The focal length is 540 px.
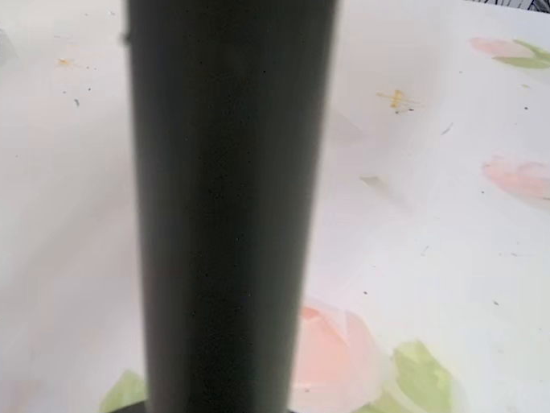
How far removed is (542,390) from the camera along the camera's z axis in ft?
0.587

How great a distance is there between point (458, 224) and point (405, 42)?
22.6cm

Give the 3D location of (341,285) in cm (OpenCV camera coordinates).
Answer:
(2.3, 2.7, 20.6)

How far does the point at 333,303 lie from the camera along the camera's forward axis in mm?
197

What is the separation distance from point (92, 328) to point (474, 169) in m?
0.200

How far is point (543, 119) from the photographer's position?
0.337m

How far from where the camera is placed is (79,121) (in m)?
0.281

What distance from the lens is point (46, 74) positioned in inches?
12.72

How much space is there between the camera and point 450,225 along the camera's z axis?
0.243 meters

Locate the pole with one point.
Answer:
[227, 212]

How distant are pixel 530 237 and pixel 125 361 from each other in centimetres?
17.3

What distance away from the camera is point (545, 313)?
20.6 cm

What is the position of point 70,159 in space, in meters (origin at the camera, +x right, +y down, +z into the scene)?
(-0.100, -0.022, 0.252)

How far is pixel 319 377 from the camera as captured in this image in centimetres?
17.1
